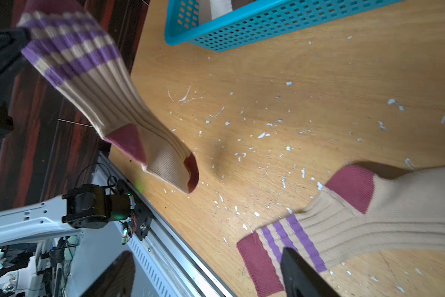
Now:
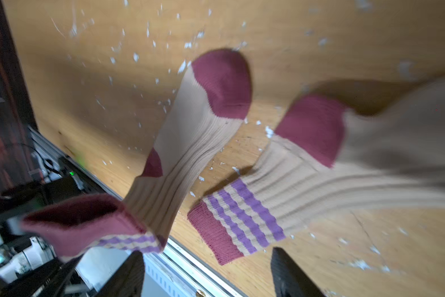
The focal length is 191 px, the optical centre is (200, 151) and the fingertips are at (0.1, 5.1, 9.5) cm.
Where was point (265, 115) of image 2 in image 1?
[318, 174]
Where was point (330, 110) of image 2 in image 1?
[363, 174]
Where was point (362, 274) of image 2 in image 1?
out of view
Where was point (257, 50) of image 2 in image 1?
[317, 136]
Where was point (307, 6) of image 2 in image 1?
[350, 121]
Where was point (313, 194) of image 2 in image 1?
[351, 233]
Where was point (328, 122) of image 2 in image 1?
[363, 181]
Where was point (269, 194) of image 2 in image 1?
[316, 230]
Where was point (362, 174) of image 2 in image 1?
[387, 221]
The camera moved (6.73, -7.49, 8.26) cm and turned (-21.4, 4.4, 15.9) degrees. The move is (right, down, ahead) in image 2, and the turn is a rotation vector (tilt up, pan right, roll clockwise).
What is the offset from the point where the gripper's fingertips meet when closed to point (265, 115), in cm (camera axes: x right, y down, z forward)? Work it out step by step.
In image 1: (318, 174)
Lens distortion: small, but non-square pixels can throw off triangulation
Depth by eye: about 15.6 cm
Right of the camera = (x - centre x) * depth / focal length = (265 - 200) * 15.6 / 191 = 5.3 cm
Down from the camera = (y - centre y) * depth / focal length = (115 - 151) * 15.6 / 191 = -2.9 cm
Offset = (right, down, depth) - fingertips = (5.3, -2.9, 15.6) - (0.1, 5.1, 9.5) = (5.2, -8.0, 6.1) cm
Between the fingers? no
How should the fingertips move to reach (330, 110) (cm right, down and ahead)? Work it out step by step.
In image 1: (363, 174)
Lens distortion: small, but non-square pixels can throw off triangulation
Depth by eye: about 12.3 cm
Right of the camera: about 8.4 cm
Down from the camera: about -2.4 cm
Offset = (right, down, depth) - fingertips = (8.4, -2.4, 12.3) - (0.1, 5.1, 9.5) = (8.3, -7.5, 2.8) cm
Between the fingers? no
